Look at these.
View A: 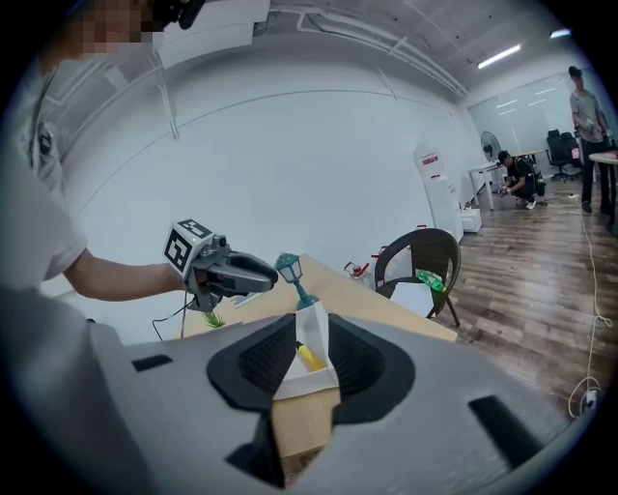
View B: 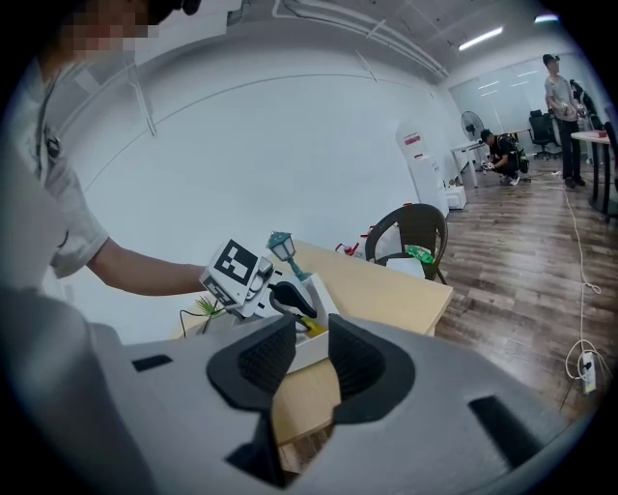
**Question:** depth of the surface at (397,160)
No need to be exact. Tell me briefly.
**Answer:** Its depth is about 148 centimeters.

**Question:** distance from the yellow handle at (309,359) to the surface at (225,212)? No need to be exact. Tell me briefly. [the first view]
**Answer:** Around 103 centimeters, point to point.

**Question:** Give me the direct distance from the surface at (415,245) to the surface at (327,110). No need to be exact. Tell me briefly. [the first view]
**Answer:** It's about 144 centimeters.

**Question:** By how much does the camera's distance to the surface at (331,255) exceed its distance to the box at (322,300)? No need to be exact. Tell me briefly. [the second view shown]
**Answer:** Approximately 29 centimeters.

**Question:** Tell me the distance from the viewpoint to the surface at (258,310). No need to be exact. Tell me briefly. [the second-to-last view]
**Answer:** The surface at (258,310) sits about 54 centimeters away.

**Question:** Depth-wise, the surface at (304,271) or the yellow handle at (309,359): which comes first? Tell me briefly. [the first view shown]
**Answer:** The yellow handle at (309,359) is closer.

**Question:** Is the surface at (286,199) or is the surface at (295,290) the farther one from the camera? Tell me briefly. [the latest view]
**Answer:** I'd go with the surface at (286,199).

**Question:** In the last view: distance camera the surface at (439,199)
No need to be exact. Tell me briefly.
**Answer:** That's 146 centimeters.

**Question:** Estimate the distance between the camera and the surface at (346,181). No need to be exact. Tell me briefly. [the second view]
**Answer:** Estimated at 124 centimeters.

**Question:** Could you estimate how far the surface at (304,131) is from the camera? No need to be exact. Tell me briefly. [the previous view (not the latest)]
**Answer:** Looks like 107 centimeters.

